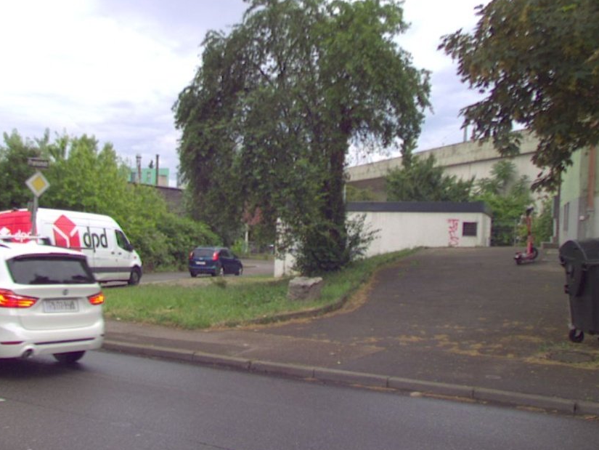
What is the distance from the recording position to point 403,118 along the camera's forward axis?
18886mm

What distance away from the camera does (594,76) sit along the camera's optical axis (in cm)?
764

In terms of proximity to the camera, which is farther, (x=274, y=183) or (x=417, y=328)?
(x=274, y=183)

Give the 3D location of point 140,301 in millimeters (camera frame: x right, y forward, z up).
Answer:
(-1958, 8712, -905)

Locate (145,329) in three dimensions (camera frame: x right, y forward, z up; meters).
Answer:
(-1.91, 8.79, -1.26)

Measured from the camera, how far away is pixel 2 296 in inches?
313

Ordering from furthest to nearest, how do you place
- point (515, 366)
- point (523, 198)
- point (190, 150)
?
point (523, 198)
point (190, 150)
point (515, 366)

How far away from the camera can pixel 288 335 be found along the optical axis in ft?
38.3

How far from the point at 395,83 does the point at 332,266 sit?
4655 millimetres

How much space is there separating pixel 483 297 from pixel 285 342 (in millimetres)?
4578

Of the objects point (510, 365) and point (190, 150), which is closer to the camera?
point (510, 365)

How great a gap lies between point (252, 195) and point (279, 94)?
90.0 inches

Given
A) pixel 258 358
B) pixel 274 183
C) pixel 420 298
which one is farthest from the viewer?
pixel 274 183

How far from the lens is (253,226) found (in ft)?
50.9

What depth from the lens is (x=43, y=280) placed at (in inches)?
307

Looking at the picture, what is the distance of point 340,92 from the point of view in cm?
1575

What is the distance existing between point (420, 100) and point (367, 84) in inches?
56.8

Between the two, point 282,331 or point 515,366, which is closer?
point 515,366

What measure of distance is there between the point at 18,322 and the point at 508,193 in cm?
5057

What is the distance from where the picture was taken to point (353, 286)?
1530cm

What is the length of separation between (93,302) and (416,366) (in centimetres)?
403

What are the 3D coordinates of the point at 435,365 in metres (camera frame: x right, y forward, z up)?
(1.68, 9.21, -1.70)

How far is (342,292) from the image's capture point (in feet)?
47.1
